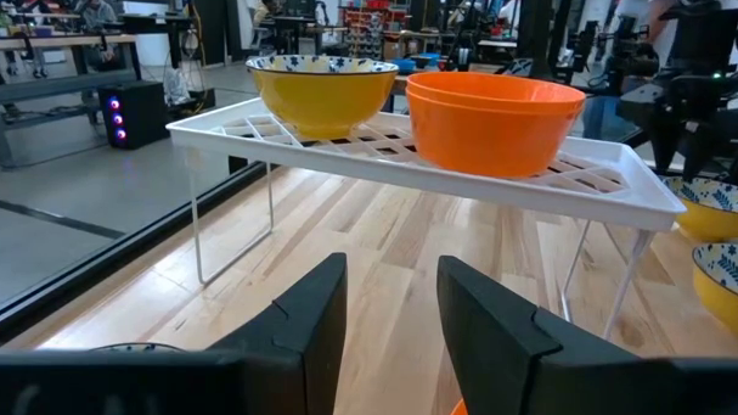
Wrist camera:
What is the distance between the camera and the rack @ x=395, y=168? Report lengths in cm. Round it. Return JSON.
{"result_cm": 25}
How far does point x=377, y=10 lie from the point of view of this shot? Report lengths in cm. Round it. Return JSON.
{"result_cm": 330}
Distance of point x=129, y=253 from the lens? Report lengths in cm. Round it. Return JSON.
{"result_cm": 40}
